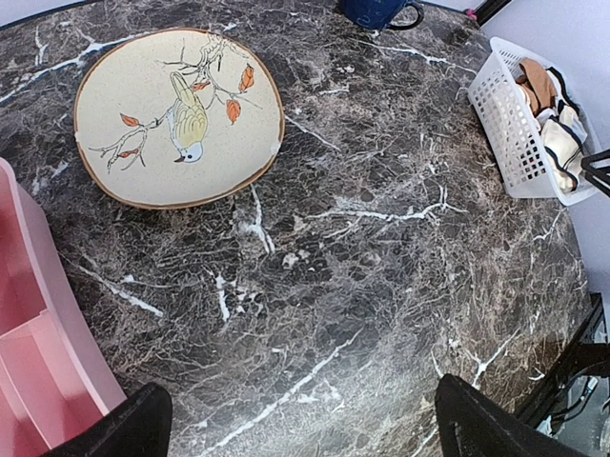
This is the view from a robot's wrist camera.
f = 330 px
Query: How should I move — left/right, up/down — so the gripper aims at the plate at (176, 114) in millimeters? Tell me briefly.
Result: That's 116 millimetres to the left and 72 millimetres up.
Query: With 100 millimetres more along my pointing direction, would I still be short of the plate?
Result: Yep.
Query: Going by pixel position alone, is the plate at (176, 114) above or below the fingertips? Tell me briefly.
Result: The plate at (176, 114) appears above the fingertips in the photo.
